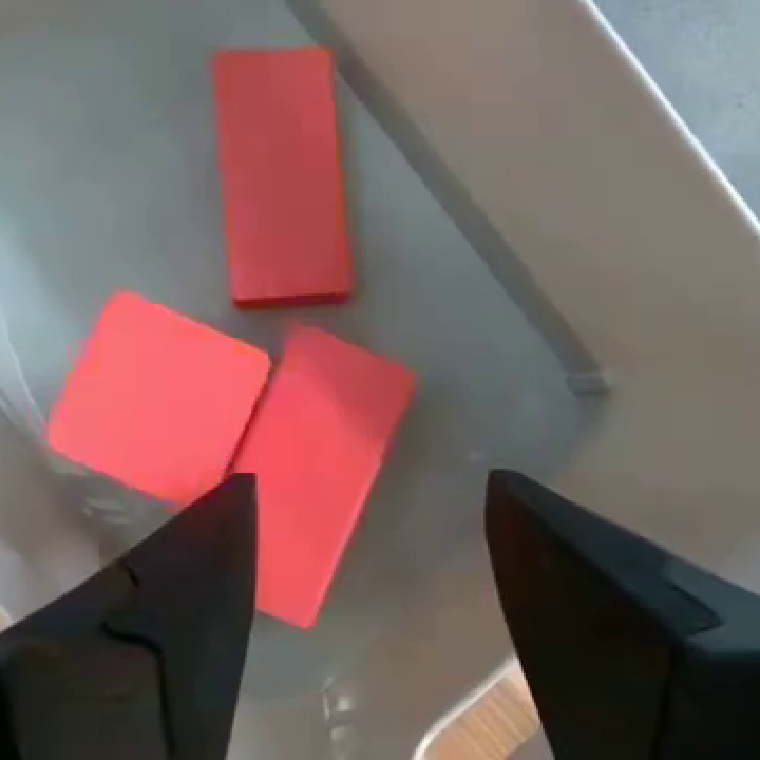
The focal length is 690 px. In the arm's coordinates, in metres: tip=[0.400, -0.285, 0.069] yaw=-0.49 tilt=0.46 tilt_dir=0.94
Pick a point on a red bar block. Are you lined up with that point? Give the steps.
Red bar block: pixel (340, 391)
Spot straight below the gripper: (350, 486)
Gap right in the image ≈ -0.003 m
Gap up in the image ≈ 0.020 m
Image right, in the arm's axes = (cos(yaw), sin(yaw)) = (cos(-0.49), sin(-0.49)) = (0.882, -0.471)
Image up, in the arm's axes = (-sin(yaw), cos(yaw)) = (0.471, 0.882)
Move = gap right × image right + gap up × image up = -0.003 × (0.882, -0.471) + 0.020 × (0.471, 0.882) = (0.007, 0.019) m
New position = tip + move = (0.400, -0.285) + (0.007, 0.019) = (0.407, -0.266) m
Distance to move = √(0.007² + 0.019²) = 0.02025 m
Lined up (within 0.02 m)? 0.02025 ≥ 0.02, so no
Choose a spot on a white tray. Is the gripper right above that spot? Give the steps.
White tray: pixel (571, 264)
Spot straight below the gripper: (350, 486)
Gap right in the image ≈ 0.050 m
Gap up in the image ≈ 0.049 m
Image right, in the arm's axes = (cos(yaw), sin(yaw)) = (cos(-0.49), sin(-0.49)) = (0.882, -0.471)
Image up, in the arm's axes = (-sin(yaw), cos(yaw)) = (0.471, 0.882)
Move = gap right × image right + gap up × image up = 0.050 × (0.882, -0.471) + 0.049 × (0.471, 0.882) = (0.067, 0.020) m
New position = tip + move = (0.400, -0.285) + (0.067, 0.020) = (0.467, -0.265) m
Distance to move = √(0.067² + 0.020²) = 0.070 m
Lined up (within 0.02 m)? 0.070 ≥ 0.02, so no
